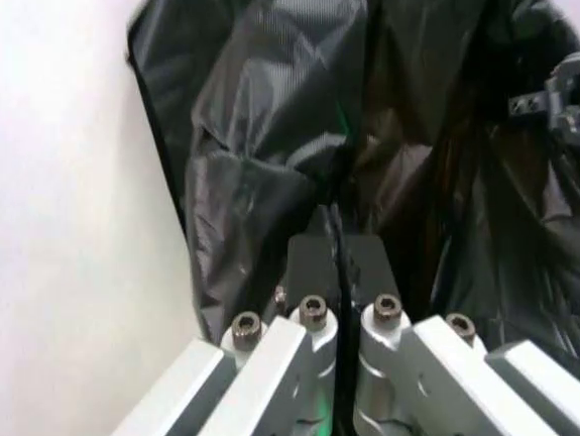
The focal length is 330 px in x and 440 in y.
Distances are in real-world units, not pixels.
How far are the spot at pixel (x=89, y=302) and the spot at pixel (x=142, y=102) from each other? Approximately 21.3 cm
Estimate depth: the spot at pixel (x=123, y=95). Approximately 41.2 cm
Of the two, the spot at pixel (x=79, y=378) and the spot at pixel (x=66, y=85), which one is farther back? The spot at pixel (x=79, y=378)
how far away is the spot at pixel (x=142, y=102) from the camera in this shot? Approximately 42.6 cm
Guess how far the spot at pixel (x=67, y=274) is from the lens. Approximately 42.1 cm
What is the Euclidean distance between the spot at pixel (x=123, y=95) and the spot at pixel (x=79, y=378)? Approximately 30.0 cm
